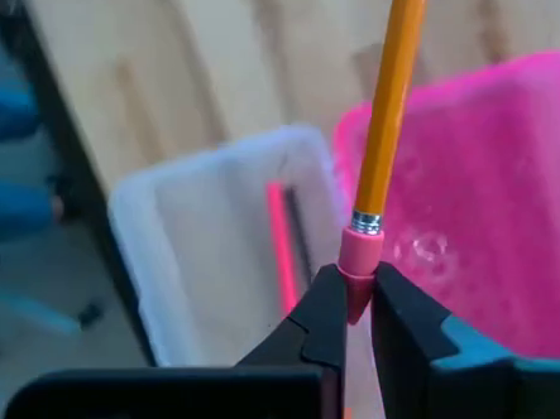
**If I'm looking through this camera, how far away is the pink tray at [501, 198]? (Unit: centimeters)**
23.2 cm

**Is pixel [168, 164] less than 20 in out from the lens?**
yes

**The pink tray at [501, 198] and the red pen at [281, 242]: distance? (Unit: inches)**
5.3 in

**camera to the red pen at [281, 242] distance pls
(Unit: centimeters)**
25.9 cm

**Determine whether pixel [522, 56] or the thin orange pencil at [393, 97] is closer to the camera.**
the thin orange pencil at [393, 97]

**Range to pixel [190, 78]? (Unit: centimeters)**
26.2 cm

